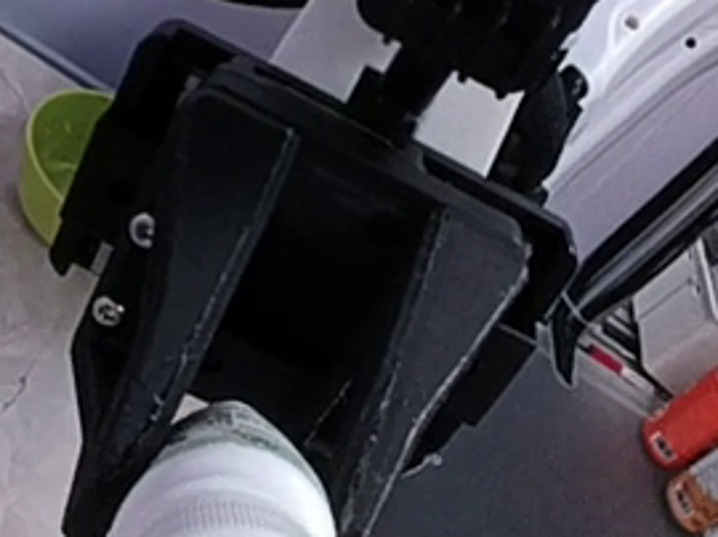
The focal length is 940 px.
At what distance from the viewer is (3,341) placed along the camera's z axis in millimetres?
440

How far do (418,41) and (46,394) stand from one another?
0.341m

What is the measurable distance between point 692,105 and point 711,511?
324mm

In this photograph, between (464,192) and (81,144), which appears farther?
(81,144)

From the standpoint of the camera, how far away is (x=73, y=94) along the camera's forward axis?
0.513 m

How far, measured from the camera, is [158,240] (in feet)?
0.482

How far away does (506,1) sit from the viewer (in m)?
0.146

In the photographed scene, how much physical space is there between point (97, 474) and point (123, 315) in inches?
2.13

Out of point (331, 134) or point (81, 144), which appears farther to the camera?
point (81, 144)

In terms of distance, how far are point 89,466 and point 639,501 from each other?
2.223ft

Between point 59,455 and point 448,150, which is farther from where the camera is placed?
point 59,455

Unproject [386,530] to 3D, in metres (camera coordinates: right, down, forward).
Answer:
(0.019, 0.151, 0.530)

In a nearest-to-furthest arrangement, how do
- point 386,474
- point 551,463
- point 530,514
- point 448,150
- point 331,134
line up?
point 386,474 < point 331,134 < point 448,150 < point 530,514 < point 551,463

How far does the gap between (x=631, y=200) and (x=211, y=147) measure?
641mm

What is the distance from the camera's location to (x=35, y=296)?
0.471m

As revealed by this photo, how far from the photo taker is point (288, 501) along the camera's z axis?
0.100 metres

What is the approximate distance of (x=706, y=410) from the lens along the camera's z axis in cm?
75.2

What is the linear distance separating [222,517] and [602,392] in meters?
0.744

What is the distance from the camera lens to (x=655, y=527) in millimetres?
717

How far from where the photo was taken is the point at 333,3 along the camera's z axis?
7.26 inches

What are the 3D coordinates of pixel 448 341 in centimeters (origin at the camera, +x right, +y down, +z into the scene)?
(1.4, 1.2, 15.2)

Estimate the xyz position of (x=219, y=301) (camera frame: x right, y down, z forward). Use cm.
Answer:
(-2.1, 0.5, 13.9)

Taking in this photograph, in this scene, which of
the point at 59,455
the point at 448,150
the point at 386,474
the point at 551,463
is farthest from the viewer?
the point at 551,463
